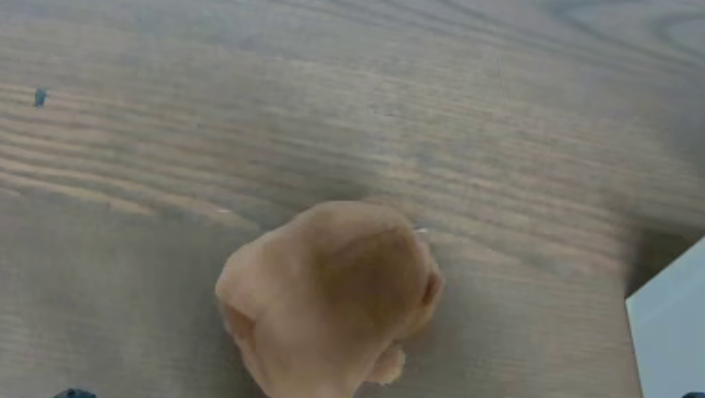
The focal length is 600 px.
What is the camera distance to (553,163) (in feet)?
1.33

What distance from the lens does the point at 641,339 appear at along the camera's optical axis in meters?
0.33

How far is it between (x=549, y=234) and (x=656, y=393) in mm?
111

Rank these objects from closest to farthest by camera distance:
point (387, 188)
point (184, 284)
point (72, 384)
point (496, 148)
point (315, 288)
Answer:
point (315, 288)
point (72, 384)
point (184, 284)
point (387, 188)
point (496, 148)

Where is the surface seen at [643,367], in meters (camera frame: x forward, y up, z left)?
(0.321, -0.093, -0.161)

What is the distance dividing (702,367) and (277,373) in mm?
197

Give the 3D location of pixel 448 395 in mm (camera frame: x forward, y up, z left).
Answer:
(315, -105, -51)

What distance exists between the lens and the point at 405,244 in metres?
0.27

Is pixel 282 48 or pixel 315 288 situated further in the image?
pixel 282 48

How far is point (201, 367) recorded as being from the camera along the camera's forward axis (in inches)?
12.18

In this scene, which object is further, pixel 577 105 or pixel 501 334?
pixel 577 105

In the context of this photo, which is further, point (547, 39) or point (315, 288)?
point (547, 39)

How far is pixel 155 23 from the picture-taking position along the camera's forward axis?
43.5 centimetres

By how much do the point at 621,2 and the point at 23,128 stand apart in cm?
47.1

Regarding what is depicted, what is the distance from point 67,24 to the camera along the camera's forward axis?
42.5 cm

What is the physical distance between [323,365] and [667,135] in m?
0.33

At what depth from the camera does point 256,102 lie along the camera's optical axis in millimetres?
406

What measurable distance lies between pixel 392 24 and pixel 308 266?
265 millimetres

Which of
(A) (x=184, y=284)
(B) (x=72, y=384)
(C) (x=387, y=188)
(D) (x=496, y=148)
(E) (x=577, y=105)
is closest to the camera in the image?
(B) (x=72, y=384)

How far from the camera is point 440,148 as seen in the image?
40.3cm

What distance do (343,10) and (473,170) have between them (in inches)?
6.58

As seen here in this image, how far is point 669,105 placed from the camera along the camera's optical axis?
44.9 cm

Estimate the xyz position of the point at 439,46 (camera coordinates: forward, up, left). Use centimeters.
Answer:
(45.3, 11.5, -6.6)
